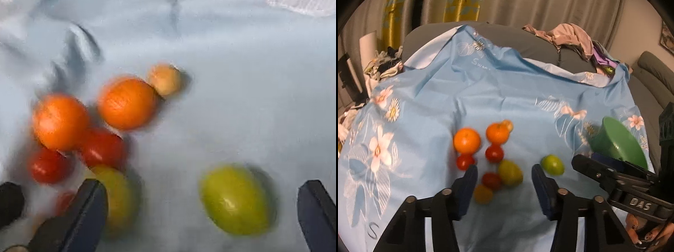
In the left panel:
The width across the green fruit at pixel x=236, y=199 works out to 3 cm.
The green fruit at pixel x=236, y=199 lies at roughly 17 cm from the camera.
